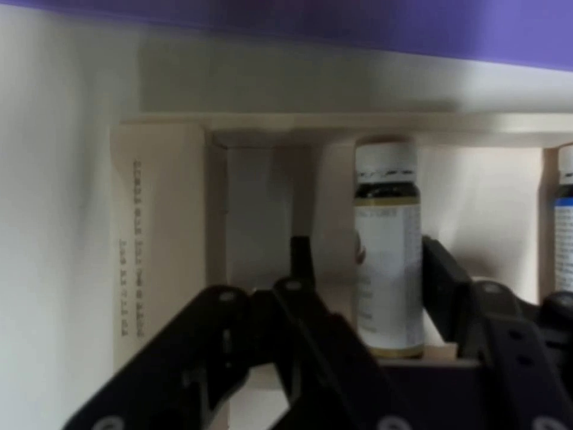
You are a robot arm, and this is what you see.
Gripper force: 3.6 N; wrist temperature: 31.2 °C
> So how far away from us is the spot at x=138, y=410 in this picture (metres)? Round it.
0.08
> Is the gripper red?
No, the gripper is black.
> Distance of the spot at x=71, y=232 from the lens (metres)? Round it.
0.19
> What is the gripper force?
The gripper force is 3.6 N.
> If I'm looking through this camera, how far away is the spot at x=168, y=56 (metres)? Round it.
0.18
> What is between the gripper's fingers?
It is a small bottle with a white cap and a pale label.
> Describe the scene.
A black gripper reaches into a pale, shallow box holding a small bottle with a white cap and a mostly white label. Part of another bottle shows at the right edge, and a purple surface runs along the top of the picture.
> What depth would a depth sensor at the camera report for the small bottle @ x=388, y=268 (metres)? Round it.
0.15
